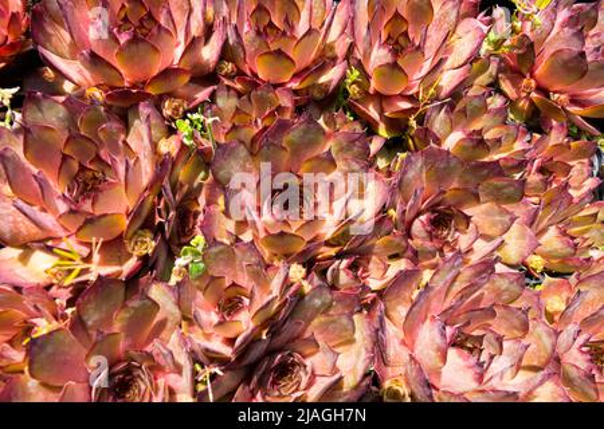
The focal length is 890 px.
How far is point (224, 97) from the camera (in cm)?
46.8
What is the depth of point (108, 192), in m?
0.406
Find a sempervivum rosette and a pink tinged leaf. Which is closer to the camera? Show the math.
Sempervivum rosette: at (463, 335), depth: about 44.7 cm
Pink tinged leaf: at (57, 358), depth: about 37.1 cm
Comparison: 37.1 < 44.7
Answer: pink tinged leaf
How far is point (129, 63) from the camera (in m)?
0.438
